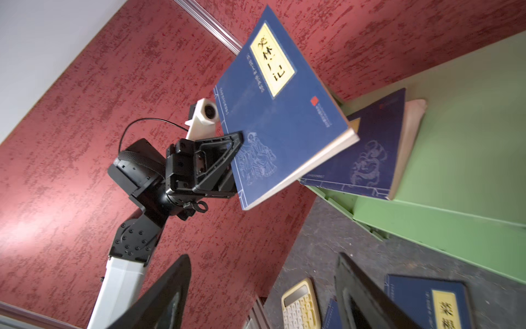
Expressed in the hand's own frame, the displacement to the navy book located at (274,101) is 1.8 cm to the right, 5.2 cm up and 13.4 cm forward.
The left-right offset of the labelled book located at (366,169) with respect to the end effector is 14.4 cm to the right.
The camera sees the labelled book located at (366,169) at a depth of 24.6 cm.
